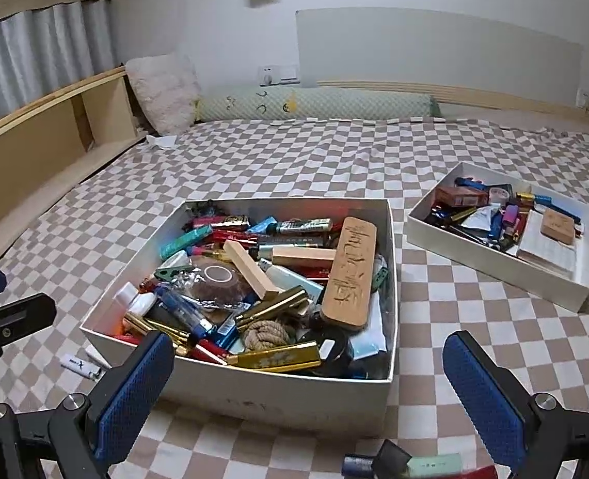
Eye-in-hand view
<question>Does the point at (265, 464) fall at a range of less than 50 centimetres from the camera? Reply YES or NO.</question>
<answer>YES</answer>
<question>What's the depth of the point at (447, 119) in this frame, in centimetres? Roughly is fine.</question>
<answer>87 centimetres</answer>
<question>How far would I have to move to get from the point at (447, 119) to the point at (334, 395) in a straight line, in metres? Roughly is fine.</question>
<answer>0.95 metres</answer>
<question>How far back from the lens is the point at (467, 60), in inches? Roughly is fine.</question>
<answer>34 inches</answer>
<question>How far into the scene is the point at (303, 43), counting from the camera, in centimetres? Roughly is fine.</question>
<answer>98 centimetres</answer>
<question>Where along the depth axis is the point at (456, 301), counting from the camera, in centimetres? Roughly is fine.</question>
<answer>36 centimetres</answer>
